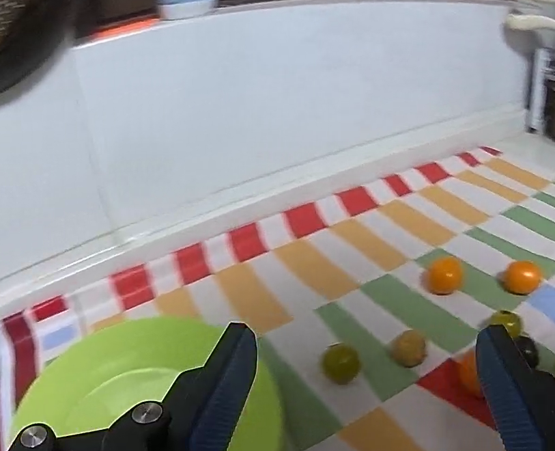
1. Seen from the camera, which is farther off, the spot at pixel (59,35) or the spot at pixel (525,432)?
the spot at pixel (59,35)
2. Seen from the camera, which is farther off, the spot at pixel (88,101) or the spot at pixel (456,165)?
the spot at pixel (456,165)
3. Seen from the camera, which is farther off, the spot at pixel (448,106) or the spot at pixel (84,154)?
the spot at pixel (448,106)
4. In this picture, how far from the camera is the spot at pixel (138,147)? I need it in centimetres.
about 39.6 cm
5. How much distance lies between the spot at pixel (456,165) and the spot at pixel (88,101), point to point? I need it in centimetres.
about 49.4 cm
